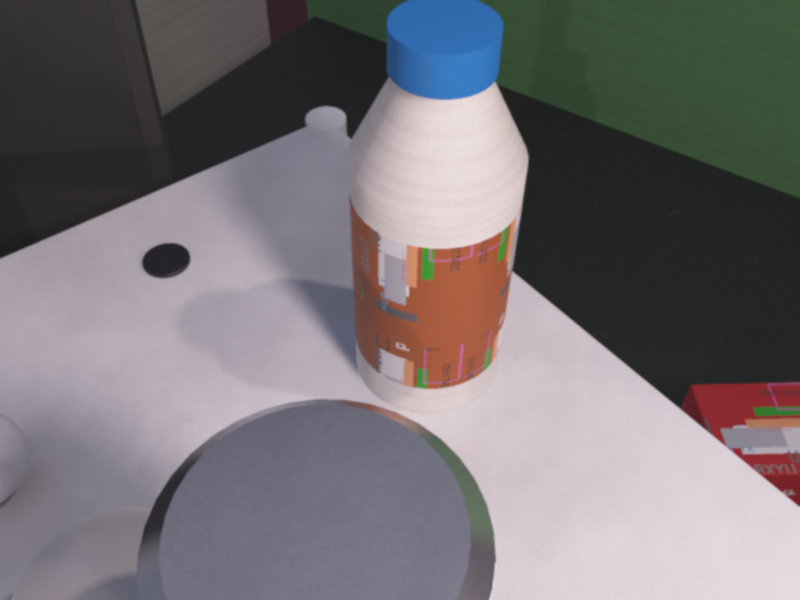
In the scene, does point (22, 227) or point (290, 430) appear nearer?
point (290, 430)

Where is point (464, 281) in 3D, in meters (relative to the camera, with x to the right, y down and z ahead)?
(0.019, -0.005, 0.254)

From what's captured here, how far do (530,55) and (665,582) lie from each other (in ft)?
2.64

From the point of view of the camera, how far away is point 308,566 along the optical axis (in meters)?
0.12

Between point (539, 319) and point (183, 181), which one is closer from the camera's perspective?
point (539, 319)

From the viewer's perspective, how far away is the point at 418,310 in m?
0.26

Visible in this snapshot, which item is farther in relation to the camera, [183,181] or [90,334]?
[183,181]

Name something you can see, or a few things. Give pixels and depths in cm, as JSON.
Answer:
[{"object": "coin", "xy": [166, 260], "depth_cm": 35.0}]

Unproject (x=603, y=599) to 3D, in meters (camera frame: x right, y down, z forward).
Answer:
(0.061, 0.090, 0.256)

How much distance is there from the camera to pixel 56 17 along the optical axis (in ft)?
1.18

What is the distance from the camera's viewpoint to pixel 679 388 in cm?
72.0

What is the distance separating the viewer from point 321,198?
380 millimetres

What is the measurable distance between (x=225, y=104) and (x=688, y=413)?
2.199 ft

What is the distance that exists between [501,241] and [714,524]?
0.12 m

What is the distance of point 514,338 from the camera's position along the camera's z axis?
32.6 centimetres

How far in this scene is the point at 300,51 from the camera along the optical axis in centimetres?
107.3

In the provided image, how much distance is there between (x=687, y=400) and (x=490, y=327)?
29.7 cm

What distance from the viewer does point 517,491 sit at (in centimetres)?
28.1
